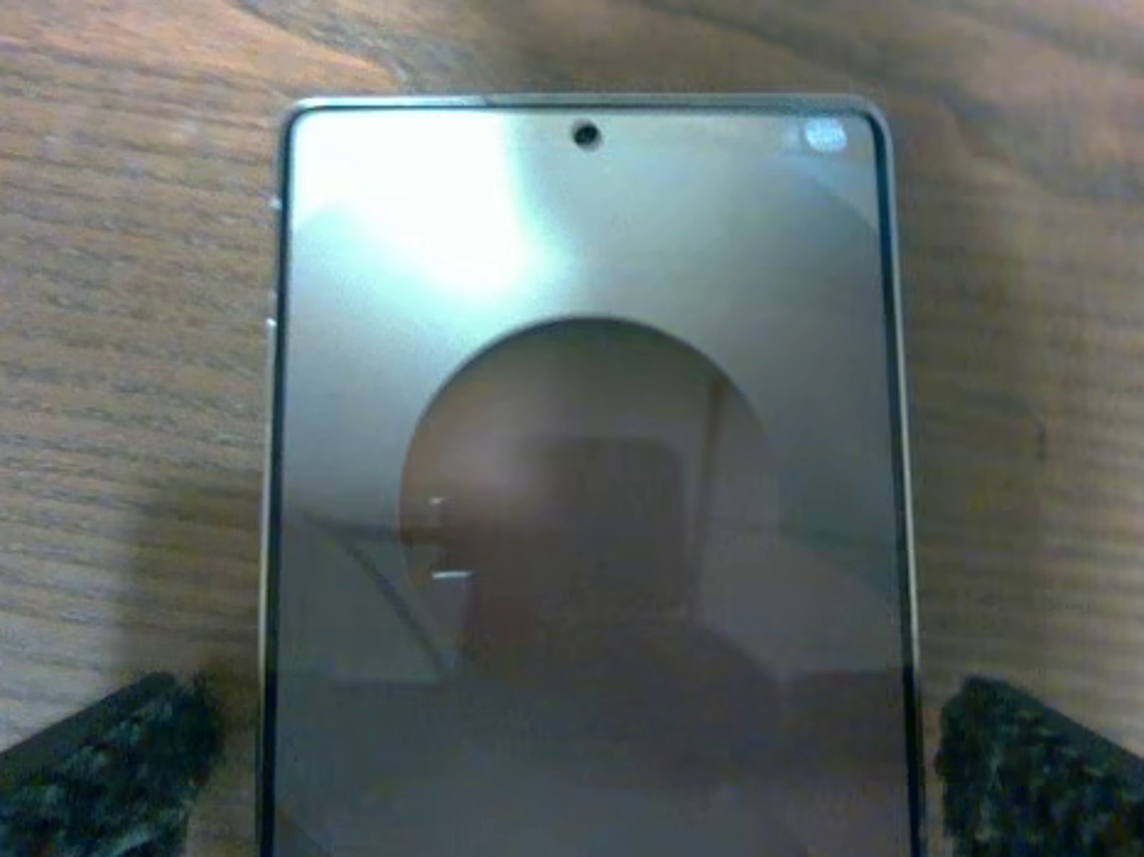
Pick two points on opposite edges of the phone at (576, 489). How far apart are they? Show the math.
Actual size: about 8.4 cm
Edges: (266, 489), (907, 489)
Size in pixels = 907 - 266 = 641 px
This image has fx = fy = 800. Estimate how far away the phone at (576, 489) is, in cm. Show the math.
Depth = focal length * actual size / size in pixels = 800 * 8.4 / 641 = 10.5 cm
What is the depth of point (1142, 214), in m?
0.113
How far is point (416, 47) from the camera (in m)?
0.108
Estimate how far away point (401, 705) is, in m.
0.099
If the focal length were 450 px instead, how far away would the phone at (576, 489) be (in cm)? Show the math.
Depth = focal length * actual size / size in pixels = 450 * 8.4 / 641 = 5.9 cm
